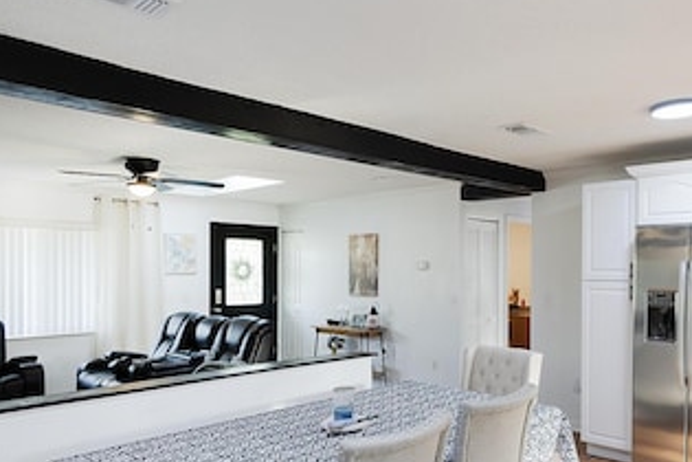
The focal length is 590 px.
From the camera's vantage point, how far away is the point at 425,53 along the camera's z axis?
2402 mm

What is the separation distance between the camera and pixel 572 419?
4.82m

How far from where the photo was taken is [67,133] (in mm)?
4267

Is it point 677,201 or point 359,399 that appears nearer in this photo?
point 359,399

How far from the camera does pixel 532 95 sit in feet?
9.44

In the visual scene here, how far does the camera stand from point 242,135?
323cm

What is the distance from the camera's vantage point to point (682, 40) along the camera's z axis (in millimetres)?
2072

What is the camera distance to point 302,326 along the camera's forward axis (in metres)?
8.28

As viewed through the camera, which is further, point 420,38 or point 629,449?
point 629,449

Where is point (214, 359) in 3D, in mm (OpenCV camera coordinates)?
(-1199, 1253, 5922)

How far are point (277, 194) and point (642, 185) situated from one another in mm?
4706

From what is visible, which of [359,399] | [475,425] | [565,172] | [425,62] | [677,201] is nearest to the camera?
[475,425]

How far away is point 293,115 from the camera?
3.36m

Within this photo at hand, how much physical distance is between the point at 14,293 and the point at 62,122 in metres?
3.39

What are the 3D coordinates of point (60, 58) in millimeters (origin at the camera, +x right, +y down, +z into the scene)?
(-1095, -677, 2635)

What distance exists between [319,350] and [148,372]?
2.97 m

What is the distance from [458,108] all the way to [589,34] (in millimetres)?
1130

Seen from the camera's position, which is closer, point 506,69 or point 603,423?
point 506,69

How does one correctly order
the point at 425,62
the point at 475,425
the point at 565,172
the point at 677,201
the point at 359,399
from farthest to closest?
the point at 565,172 > the point at 677,201 > the point at 359,399 > the point at 425,62 > the point at 475,425

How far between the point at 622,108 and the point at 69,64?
2.61 m

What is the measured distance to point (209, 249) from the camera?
7980 mm

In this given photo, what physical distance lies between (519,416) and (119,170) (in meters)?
4.54

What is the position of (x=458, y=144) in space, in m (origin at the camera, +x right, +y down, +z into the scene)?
(0.81, -0.60, 4.07)
